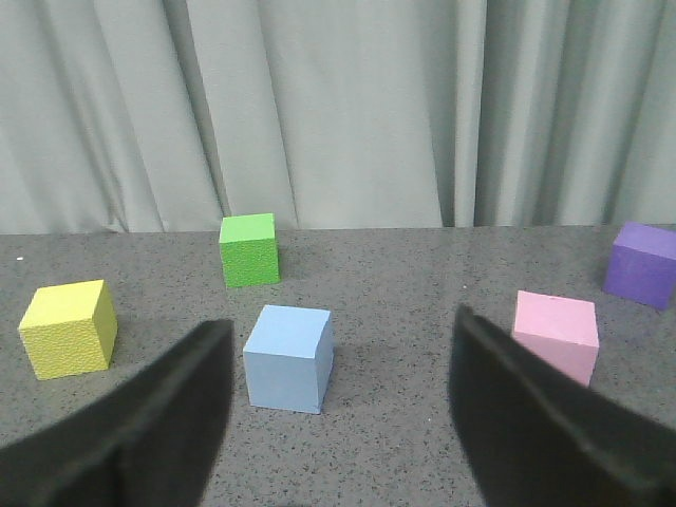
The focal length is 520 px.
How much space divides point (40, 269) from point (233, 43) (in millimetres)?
362

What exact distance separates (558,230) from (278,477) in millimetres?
483

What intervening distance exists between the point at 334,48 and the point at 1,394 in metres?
0.488

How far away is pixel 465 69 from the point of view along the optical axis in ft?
2.003

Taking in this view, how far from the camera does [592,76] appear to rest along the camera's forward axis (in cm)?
62.4

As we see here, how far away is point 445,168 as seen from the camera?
0.687m

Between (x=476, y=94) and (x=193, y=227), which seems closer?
(x=476, y=94)

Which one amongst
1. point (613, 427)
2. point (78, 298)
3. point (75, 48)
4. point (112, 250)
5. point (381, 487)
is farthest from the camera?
point (112, 250)

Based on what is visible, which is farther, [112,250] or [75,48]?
[112,250]

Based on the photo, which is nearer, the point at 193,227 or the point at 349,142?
the point at 349,142

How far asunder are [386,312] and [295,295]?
0.341ft

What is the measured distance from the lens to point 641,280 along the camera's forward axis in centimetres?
52.9

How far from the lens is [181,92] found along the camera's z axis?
0.624 metres

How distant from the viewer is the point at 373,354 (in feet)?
1.601

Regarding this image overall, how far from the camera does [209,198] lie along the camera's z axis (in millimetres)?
688

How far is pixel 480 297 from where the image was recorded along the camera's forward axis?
0.559m

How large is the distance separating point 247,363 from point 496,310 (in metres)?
0.269

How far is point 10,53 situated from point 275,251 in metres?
0.385

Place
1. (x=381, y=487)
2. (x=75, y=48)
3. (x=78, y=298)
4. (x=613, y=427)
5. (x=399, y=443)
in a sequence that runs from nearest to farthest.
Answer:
(x=613, y=427), (x=381, y=487), (x=399, y=443), (x=78, y=298), (x=75, y=48)

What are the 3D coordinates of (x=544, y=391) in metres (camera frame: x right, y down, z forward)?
(0.032, 0.025, 0.080)

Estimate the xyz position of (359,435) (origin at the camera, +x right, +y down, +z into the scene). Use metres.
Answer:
(0.016, 0.161, 0.408)

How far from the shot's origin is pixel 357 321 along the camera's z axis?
0.531 m

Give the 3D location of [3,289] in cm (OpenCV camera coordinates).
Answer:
(-38.9, 7.0, 60.7)
